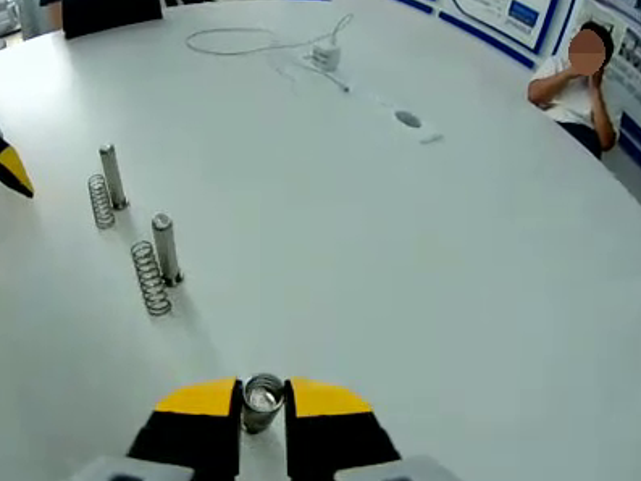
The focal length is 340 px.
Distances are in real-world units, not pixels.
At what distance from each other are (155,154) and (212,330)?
0.183 m

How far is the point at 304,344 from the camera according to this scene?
203 millimetres

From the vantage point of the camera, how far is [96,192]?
0.750ft

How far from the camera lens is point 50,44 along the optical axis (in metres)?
0.434

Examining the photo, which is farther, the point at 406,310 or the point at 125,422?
the point at 406,310

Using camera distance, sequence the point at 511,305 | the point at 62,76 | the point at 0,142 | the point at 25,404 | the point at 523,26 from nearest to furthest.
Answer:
1. the point at 25,404
2. the point at 0,142
3. the point at 511,305
4. the point at 62,76
5. the point at 523,26

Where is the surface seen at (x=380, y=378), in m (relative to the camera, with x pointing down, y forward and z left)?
(0.086, 0.199, -0.039)

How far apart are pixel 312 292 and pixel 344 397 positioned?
0.455 ft

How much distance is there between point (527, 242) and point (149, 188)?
381 millimetres

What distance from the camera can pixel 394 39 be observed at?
0.755m

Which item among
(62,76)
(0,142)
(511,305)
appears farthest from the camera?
(62,76)

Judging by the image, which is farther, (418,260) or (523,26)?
(523,26)

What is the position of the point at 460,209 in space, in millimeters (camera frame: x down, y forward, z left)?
(-30, 332, -147)

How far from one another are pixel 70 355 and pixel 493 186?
44.7 centimetres

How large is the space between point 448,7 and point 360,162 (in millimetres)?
2075

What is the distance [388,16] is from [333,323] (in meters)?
1.166

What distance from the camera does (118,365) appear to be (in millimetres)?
161

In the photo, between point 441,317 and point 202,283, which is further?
point 441,317

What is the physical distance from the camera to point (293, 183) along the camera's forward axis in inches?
11.63

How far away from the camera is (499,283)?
27.7 cm

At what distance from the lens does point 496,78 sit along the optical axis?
0.793 meters

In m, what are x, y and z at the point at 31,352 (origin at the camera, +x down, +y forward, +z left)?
(0.074, 0.144, 0.172)

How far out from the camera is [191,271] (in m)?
0.214
